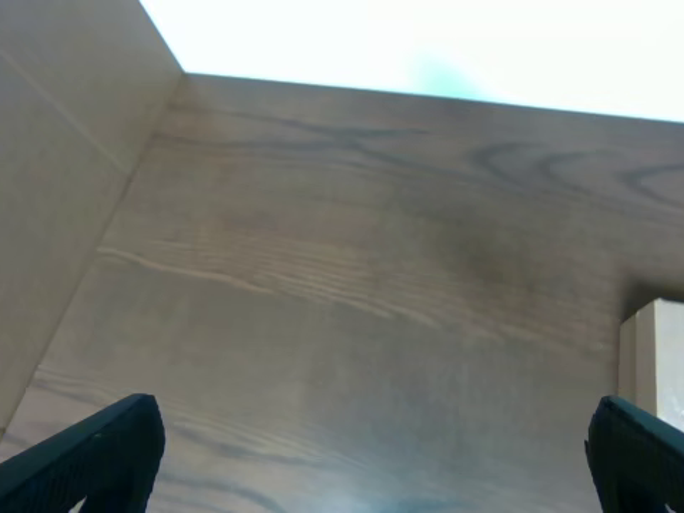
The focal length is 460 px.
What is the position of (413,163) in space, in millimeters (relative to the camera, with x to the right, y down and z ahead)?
(105, -135, 667)

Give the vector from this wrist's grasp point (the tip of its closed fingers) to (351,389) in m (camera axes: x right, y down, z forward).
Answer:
(0.007, 0.126, 0.458)

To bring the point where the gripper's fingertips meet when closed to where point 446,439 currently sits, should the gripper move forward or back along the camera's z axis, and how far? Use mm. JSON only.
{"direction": "forward", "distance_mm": 416}

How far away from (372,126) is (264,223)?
0.222m

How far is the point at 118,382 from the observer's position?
2.012 feet

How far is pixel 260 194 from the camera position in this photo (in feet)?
2.277

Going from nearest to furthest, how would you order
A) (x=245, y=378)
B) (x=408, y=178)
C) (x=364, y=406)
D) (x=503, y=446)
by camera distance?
1. (x=503, y=446)
2. (x=364, y=406)
3. (x=245, y=378)
4. (x=408, y=178)

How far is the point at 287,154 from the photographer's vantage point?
2.347ft

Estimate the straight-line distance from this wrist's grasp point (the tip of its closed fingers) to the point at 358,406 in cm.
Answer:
47.2

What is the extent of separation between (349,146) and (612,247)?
389 mm

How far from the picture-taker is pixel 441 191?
0.640 m

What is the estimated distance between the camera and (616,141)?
62.1 centimetres

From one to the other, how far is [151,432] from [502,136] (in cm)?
65.9

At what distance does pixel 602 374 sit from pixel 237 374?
434 mm

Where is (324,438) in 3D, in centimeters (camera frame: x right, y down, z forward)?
(-2.0, 21.0, 53.6)

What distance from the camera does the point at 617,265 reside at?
552 millimetres

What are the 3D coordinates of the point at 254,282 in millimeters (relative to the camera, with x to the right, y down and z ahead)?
(-118, 36, 636)

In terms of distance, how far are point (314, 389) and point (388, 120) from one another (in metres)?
0.410

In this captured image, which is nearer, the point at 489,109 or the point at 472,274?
the point at 472,274

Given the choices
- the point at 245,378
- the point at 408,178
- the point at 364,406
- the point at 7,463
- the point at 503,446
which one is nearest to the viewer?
the point at 7,463

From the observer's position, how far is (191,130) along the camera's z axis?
771 millimetres

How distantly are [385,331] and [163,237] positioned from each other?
1.176 ft

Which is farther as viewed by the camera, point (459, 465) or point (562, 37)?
point (562, 37)

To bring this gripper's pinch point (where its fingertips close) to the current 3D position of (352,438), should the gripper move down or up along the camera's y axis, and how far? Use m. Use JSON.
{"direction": "down", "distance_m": 0.175}

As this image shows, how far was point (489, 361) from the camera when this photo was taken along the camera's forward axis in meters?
0.536

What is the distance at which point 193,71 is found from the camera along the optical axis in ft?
2.693
